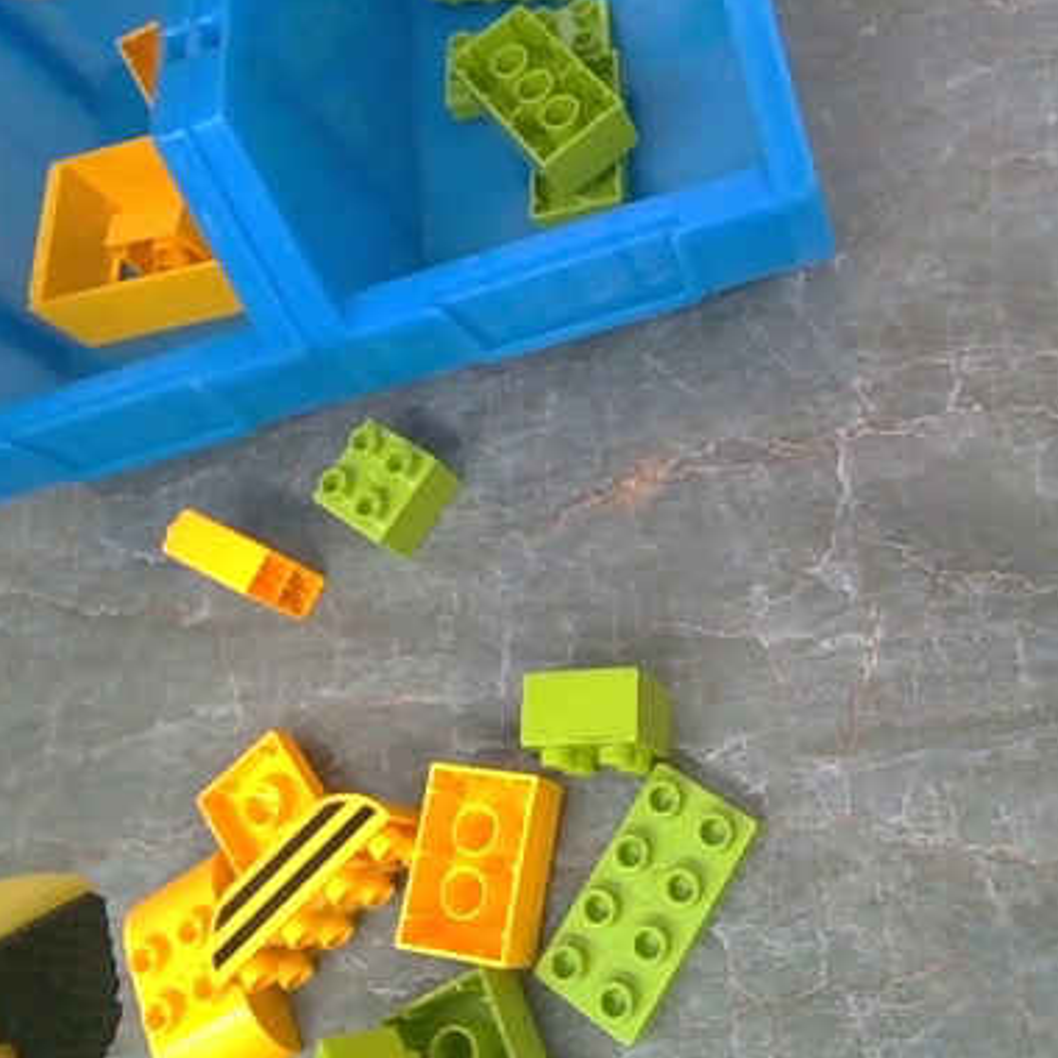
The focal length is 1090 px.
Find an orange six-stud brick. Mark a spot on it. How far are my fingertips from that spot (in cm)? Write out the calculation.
Where the fingertips would meet: at (650, 926), depth ≈ 9.3 cm
Orange six-stud brick: at (477, 861), depth ≈ 28.5 cm
Forward = object depth − fingertip depth = 28.5 − 9.3 = 19.2 cm
Right of the fingertips ≈ -4.5 cm
Down from the fingertips ≈ 5.5 cm
Distance = √(forward² + right² + down²) = √(19.2² + (-4.5)² + 5.5²) = 20.5 cm
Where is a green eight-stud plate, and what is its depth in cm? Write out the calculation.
Location: (647, 895)
Opposite edges: (583, 1011), (712, 793)
Span in the image = √((712 − 583)² + (1011 − 793)²) = 253 px
Physical span ≈ 6.3 cm
Distance from the camera = focal length × physical span ÷ span in the image = 1090 × 6.3 ÷ 253 = 27.1 cm
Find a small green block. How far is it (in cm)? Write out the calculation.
Location: (594, 716)
Opposite edges: (519, 721), (672, 721)
Span in the image = 672 − 519 = 153 px
Physical span ≈ 4.1 cm
Distance from the camera = focal length × physical span ÷ span in the image = 1090 × 4.1 ÷ 153 = 29.2 cm
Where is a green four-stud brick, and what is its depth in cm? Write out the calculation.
Location: (385, 483)
Opposite edges: (339, 457), (434, 520)
Span in the image = √((434 − 339)² + (520 − 457)²) = 114 px
Physical span ≈ 3.6 cm
Distance from the camera = focal length × physical span ÷ span in the image = 1090 × 3.6 ÷ 114 = 34.4 cm
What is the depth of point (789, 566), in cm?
30.9
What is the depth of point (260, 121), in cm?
29.6
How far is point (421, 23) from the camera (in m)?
0.43
